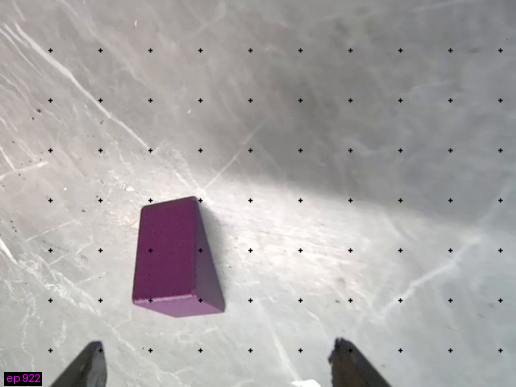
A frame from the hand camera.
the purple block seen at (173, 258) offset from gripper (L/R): 1.8 centimeters to the left
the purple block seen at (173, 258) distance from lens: 14.5 centimeters
